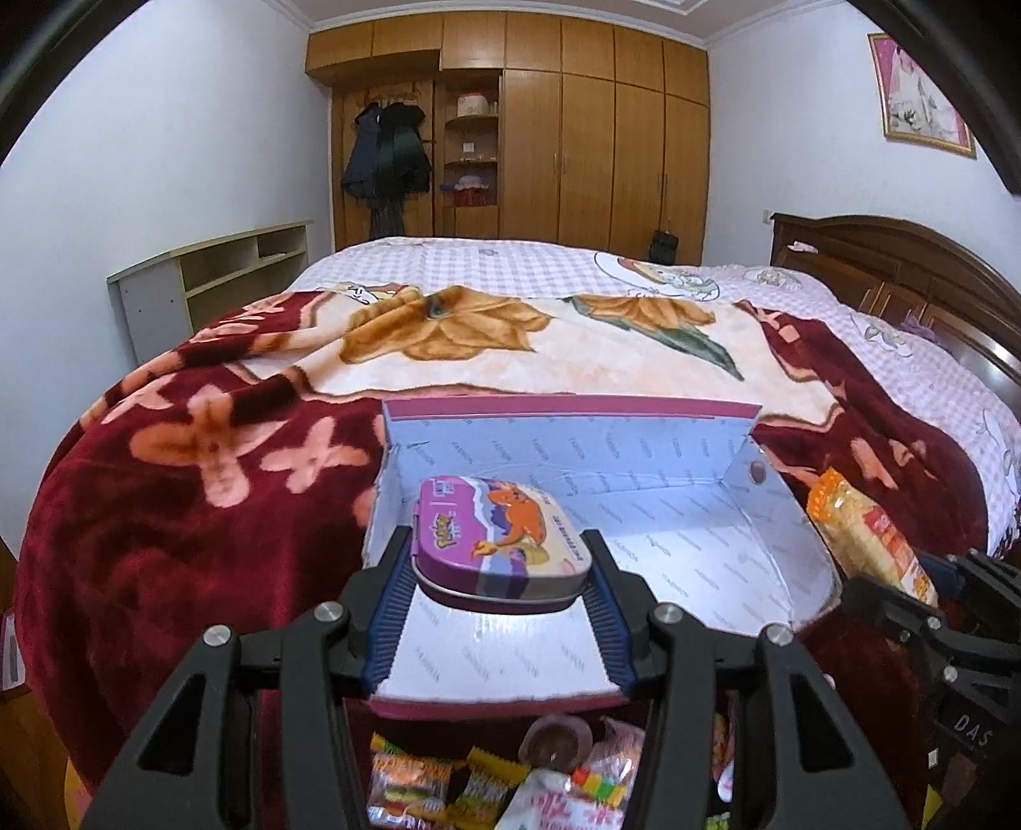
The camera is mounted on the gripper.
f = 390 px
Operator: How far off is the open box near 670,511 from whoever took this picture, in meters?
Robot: around 0.278m
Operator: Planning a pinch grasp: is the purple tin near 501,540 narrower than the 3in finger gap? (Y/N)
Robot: Y
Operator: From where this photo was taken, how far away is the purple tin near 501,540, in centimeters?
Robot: around 10.1cm
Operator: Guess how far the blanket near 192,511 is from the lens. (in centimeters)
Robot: around 24.1cm
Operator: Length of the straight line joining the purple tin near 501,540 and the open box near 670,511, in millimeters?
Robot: around 226mm
